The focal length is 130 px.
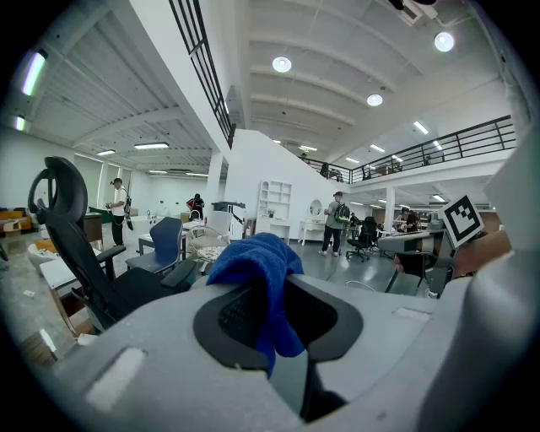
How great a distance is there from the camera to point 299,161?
401.8cm

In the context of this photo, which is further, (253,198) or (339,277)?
(253,198)

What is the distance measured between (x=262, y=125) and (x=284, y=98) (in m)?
2.252

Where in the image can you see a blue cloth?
(251, 260)

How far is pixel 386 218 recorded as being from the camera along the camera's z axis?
3.577 m

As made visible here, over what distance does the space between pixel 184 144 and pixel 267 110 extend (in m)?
4.552

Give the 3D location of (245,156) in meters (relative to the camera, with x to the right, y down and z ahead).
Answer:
(-0.788, -1.813, 3.843)

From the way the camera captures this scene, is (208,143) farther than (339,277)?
Yes

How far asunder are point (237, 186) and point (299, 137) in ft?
19.353

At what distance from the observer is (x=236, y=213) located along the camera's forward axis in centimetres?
271.8

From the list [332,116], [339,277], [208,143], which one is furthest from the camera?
[332,116]

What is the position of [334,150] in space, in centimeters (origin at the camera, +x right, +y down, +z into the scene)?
(413.4, -398.8, 714.2)

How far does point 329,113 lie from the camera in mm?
4785

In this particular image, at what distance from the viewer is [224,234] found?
186.6cm

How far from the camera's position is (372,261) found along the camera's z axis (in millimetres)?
2576

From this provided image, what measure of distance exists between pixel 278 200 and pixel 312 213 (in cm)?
123.0

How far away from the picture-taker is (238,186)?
3.810 m

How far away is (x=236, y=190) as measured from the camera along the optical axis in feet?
12.489
